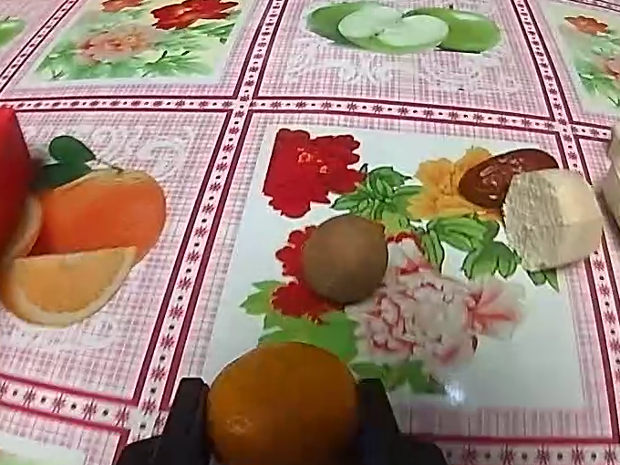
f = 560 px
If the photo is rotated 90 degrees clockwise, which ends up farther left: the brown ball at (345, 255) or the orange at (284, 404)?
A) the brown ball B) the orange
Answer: B)
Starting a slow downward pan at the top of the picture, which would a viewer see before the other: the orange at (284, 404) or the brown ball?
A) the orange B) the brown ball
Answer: B)
